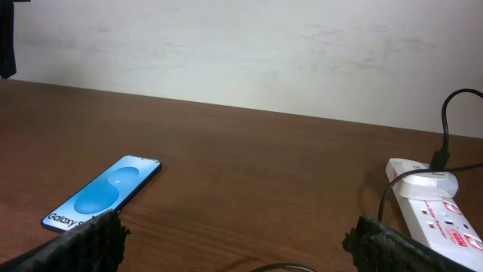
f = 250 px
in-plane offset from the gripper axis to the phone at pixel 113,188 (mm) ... left: 181; down: 143
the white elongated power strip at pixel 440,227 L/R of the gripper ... right
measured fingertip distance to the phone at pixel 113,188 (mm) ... 313
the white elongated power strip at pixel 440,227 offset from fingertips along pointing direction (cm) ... 14.0
